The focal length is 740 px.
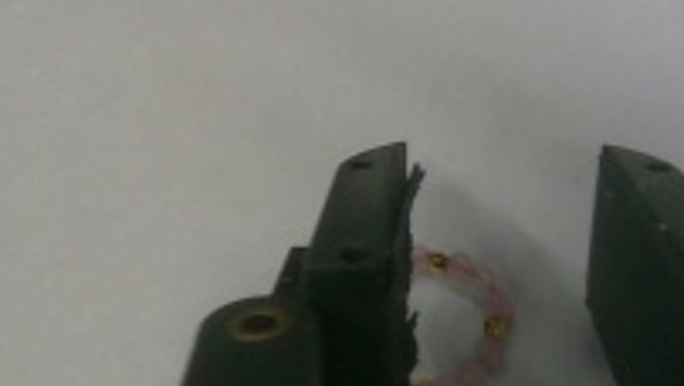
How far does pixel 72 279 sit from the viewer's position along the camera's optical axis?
0.459 ft

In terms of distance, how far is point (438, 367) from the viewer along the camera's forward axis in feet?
0.381

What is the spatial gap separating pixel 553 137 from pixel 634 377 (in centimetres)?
5.8

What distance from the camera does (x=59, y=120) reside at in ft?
0.517

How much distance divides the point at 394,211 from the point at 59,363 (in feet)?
0.254

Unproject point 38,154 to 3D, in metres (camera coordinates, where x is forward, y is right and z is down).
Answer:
(0.155, -0.060, -0.008)

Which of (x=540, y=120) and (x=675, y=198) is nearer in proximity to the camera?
(x=675, y=198)

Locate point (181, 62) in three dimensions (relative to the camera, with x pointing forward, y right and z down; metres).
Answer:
(0.157, -0.033, -0.027)

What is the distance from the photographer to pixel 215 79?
0.153 meters

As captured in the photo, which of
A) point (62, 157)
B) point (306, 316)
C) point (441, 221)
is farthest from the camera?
point (62, 157)

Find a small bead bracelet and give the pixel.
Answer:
(465,330)

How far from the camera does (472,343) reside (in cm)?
11.7

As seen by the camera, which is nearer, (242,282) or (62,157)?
(242,282)

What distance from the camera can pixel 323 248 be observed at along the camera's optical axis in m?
0.077

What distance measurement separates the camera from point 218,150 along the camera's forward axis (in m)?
0.145

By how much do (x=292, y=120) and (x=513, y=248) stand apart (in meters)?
0.050

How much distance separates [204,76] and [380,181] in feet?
0.246

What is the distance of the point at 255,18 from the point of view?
0.158 m
